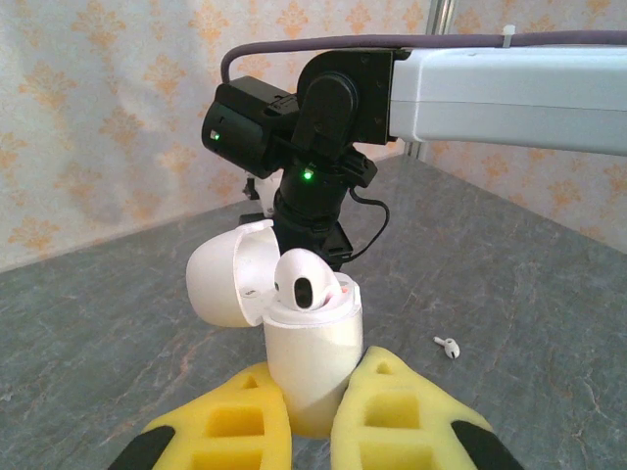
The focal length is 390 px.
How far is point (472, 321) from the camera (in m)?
0.473
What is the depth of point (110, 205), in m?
0.571
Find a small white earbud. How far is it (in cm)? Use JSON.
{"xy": [452, 350], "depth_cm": 42.3}
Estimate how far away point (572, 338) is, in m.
0.457
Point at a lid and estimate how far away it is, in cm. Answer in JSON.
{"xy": [231, 266], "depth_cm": 7.4}
